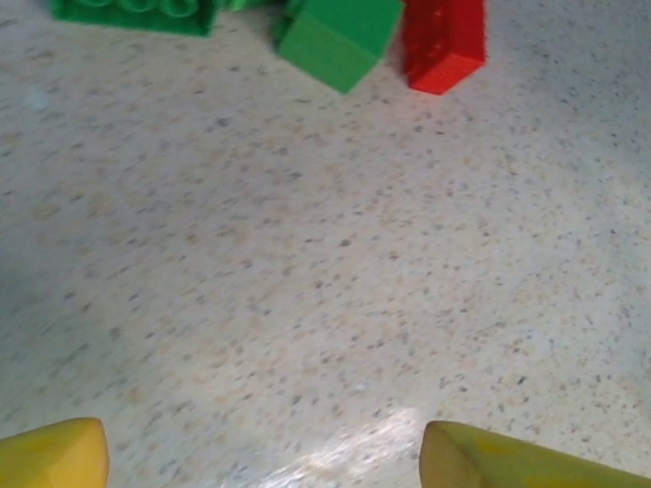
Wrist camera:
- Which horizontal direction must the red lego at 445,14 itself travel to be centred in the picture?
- left
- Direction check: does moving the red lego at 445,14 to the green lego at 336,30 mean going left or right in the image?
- left
